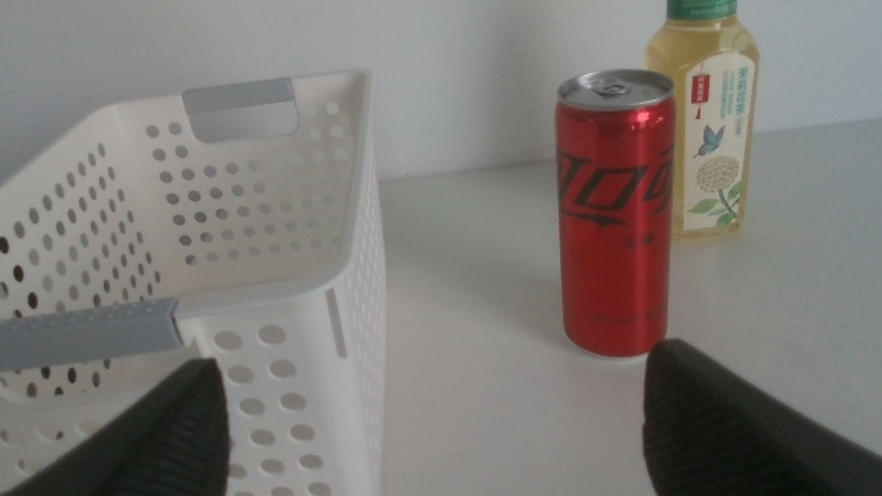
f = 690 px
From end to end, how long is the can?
150 millimetres

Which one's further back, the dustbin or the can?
the dustbin

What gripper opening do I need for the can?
52 millimetres

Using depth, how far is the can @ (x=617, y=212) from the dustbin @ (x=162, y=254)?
324 millimetres

